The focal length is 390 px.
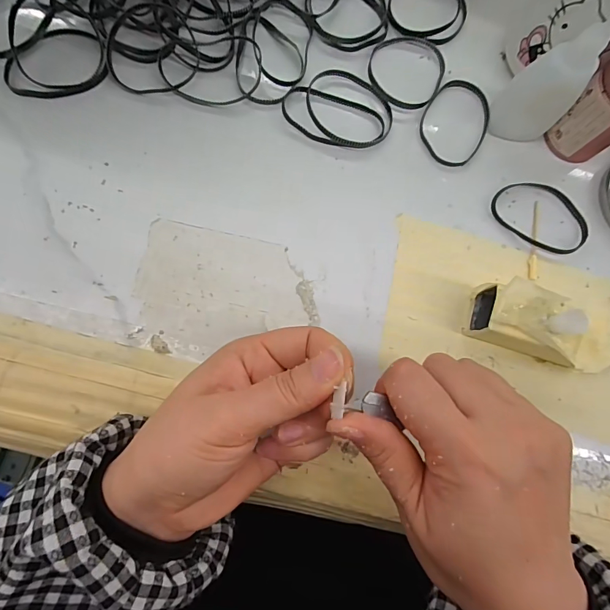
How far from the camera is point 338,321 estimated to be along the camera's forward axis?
0.850ft

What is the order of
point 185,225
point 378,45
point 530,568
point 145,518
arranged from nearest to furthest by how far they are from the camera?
point 530,568, point 145,518, point 185,225, point 378,45

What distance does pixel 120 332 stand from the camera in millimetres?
245

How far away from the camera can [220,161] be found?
10.71 inches

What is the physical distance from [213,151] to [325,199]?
0.276 ft

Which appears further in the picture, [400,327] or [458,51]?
[458,51]

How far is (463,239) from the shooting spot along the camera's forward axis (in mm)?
278

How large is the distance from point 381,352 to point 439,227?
0.324ft

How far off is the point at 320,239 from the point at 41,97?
212mm

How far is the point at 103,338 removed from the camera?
243 mm

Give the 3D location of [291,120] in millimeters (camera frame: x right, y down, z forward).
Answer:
(-10, -129, 276)

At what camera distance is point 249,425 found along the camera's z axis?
0.161m

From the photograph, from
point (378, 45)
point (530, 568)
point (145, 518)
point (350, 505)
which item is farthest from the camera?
point (378, 45)

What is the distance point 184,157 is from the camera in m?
0.271

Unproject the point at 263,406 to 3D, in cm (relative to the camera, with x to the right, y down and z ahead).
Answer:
(-1.7, 4.2, 16.3)

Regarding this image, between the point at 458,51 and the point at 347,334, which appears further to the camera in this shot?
the point at 458,51

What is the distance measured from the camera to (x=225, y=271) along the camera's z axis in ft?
0.847

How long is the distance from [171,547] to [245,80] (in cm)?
29.3

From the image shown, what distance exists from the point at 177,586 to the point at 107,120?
0.280 metres

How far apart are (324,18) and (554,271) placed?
24.9cm

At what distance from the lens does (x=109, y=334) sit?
244 millimetres

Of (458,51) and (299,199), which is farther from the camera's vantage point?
(458,51)

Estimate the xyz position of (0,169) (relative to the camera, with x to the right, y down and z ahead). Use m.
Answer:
(-0.195, -0.087, 0.253)
